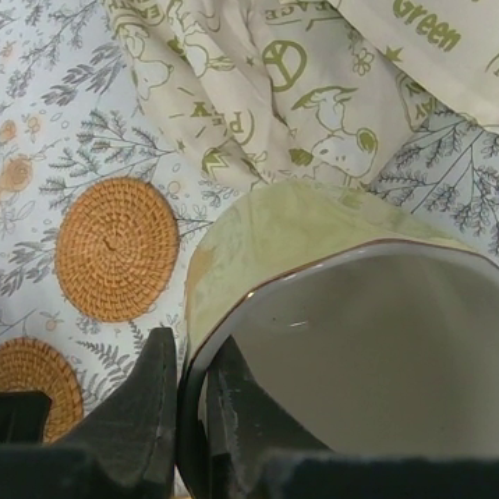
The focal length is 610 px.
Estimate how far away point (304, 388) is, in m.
0.171
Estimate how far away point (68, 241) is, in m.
0.434
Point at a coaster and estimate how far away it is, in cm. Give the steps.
Location: (117, 233)
Edge pixels: (117, 179), (117, 321)
Span in pixels = 321 - 179 = 142 px
Physical span ≈ 9.9 cm
Depth = focal length × physical span / span in pixels = 610 × 9.9 / 142 = 42.5 cm
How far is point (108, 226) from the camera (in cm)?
42.0
